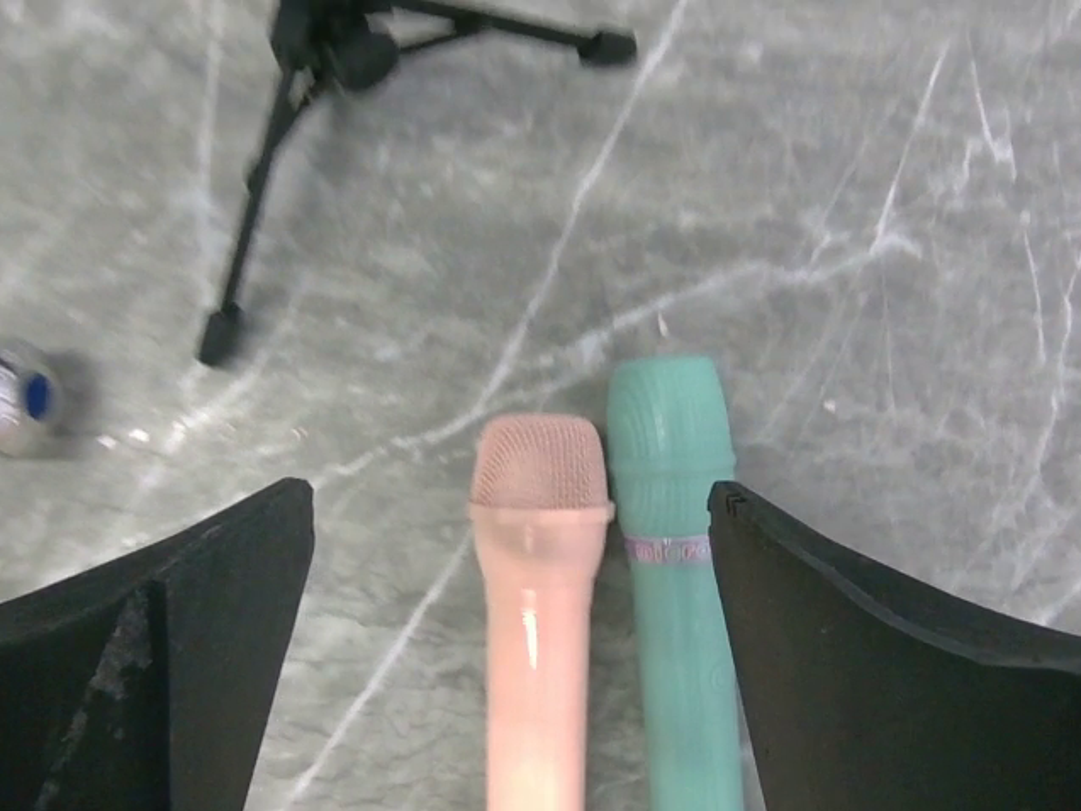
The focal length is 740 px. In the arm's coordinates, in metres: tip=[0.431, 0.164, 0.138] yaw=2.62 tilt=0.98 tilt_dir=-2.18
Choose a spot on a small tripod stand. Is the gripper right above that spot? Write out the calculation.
Small tripod stand: pixel (335, 51)
Going straight down, the gripper lands at: (483, 490)
Gap right in the image ≈ -0.047 m
Gap up in the image ≈ 0.131 m
Image right, in the arm's axes = (cos(yaw), sin(yaw)) = (cos(2.62), sin(2.62)) = (-0.867, 0.498)
Image up, in the arm's axes = (-sin(yaw), cos(yaw)) = (-0.498, -0.867)
Move = gap right * image right + gap up * image up = -0.047 * (-0.867, 0.498) + 0.131 * (-0.498, -0.867) = (-0.024, -0.137) m
New position = tip + move = (0.431, 0.164) + (-0.024, -0.137) = (0.407, 0.027) m
Distance to move = sqrt((-0.024)^2 + (-0.137)^2) = 0.139 m
Lined up (within 0.02 m)? 0.139 >= 0.02, so no
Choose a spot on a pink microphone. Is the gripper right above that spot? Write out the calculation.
Pink microphone: pixel (540, 508)
Going straight down, the gripper lands at: (483, 490)
Gap right in the image ≈ 0.017 m
Gap up in the image ≈ -0.006 m
Image right, in the arm's axes = (cos(yaw), sin(yaw)) = (cos(2.62), sin(2.62)) = (-0.867, 0.498)
Image up, in the arm's axes = (-sin(yaw), cos(yaw)) = (-0.498, -0.867)
Move = gap right * image right + gap up * image up = 0.017 * (-0.867, 0.498) + (-0.006) * (-0.498, -0.867) = (-0.012, 0.014) m
New position = tip + move = (0.431, 0.164) + (-0.012, 0.014) = (0.419, 0.178) m
Distance to move = sqrt((-0.012)^2 + 0.014^2) = 0.018 m
Lined up (within 0.02 m)? 0.018 < 0.02, so yes
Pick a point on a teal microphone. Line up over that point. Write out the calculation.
Teal microphone: pixel (669, 436)
Going straight down, the gripper lands at: (483, 490)
Gap right in the image ≈ 0.061 m
Gap up in the image ≈ 0.018 m
Image right, in the arm's axes = (cos(yaw), sin(yaw)) = (cos(2.62), sin(2.62)) = (-0.867, 0.498)
Image up, in the arm's axes = (-sin(yaw), cos(yaw)) = (-0.498, -0.867)
Move = gap right * image right + gap up * image up = 0.061 * (-0.867, 0.498) + 0.018 * (-0.498, -0.867) = (-0.062, 0.015) m
New position = tip + move = (0.431, 0.164) + (-0.062, 0.015) = (0.369, 0.179) m
Distance to move = sqrt((-0.062)^2 + 0.015^2) = 0.064 m
Lined up already (within 0.02 m)? 0.064 >= 0.02, so no
